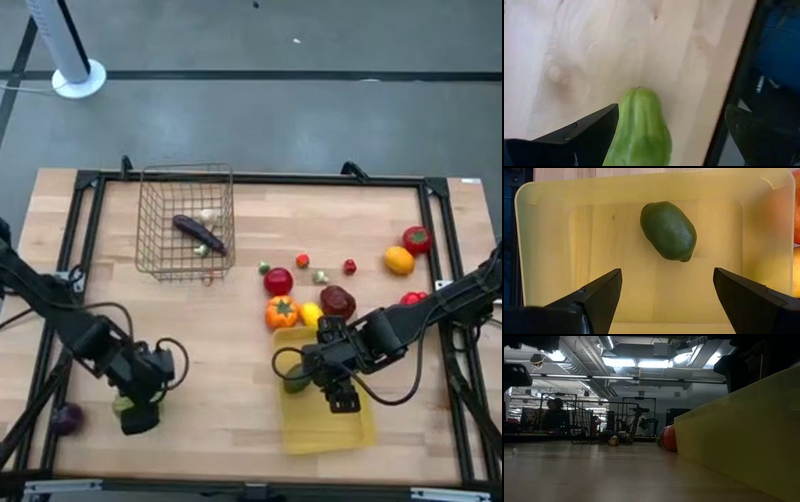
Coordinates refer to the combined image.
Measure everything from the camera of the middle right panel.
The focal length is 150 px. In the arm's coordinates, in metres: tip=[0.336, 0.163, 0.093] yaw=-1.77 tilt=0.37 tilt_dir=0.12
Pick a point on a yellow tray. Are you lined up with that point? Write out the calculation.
Yellow tray: pixel (656, 283)
Spot straight below the gripper: (668, 264)
Gap right in the image ≈ -0.016 m
Gap up in the image ≈ -0.027 m
Image right, in the arm's axes = (cos(yaw), sin(yaw)) = (cos(-1.77), sin(-1.77)) = (-0.198, -0.980)
Image up, in the arm's axes = (-sin(yaw), cos(yaw)) = (0.980, -0.198)
Move = gap right · image right + gap up · image up = -0.016 · (-0.198, -0.980) + (-0.027) · (0.980, -0.198) = (-0.023, 0.021) m
Target = tip + move = (0.336, 0.163) + (-0.023, 0.021) = (0.313, 0.184) m
Distance to move = √((-0.023)² + 0.021²) = 0.031 m
Lined up (within 0.02 m)? 0.031 ≥ 0.02, so no
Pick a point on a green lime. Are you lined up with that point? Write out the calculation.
Green lime: pixel (667, 230)
Spot straight below the gripper: (668, 264)
Gap right in the image ≈ 0.000 m
Gap up in the image ≈ 0.040 m
Image right, in the arm's axes = (cos(yaw), sin(yaw)) = (cos(-1.77), sin(-1.77)) = (-0.198, -0.980)
Image up, in the arm's axes = (-sin(yaw), cos(yaw)) = (0.980, -0.198)
Move = gap right · image right + gap up · image up = 0.000 · (-0.198, -0.980) + 0.040 · (0.980, -0.198) = (0.039, -0.008) m
Target = tip + move = (0.336, 0.163) + (0.039, -0.008) = (0.375, 0.155) m
Distance to move = √(0.039² + (-0.008)²) = 0.040 m
Lined up (within 0.02 m)? 0.040 ≥ 0.02, so no
